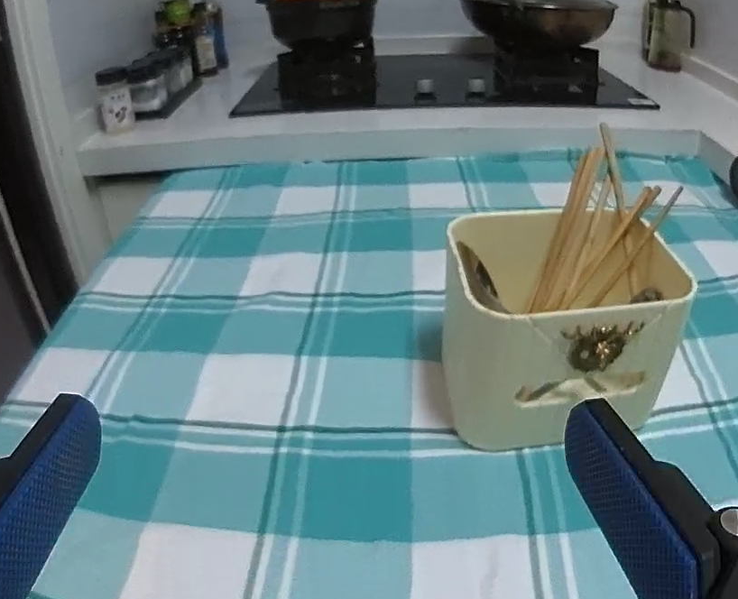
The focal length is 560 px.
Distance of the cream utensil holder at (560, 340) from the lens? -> 12.7 in.
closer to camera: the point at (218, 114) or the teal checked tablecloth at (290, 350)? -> The teal checked tablecloth at (290, 350).
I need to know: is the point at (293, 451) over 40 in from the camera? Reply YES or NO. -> NO.
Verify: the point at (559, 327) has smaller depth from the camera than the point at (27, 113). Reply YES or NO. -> YES.
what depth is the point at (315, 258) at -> 23.7 in.
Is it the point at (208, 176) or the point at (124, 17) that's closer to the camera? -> The point at (208, 176).
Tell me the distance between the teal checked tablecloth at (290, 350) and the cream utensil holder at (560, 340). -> 9.6 in.
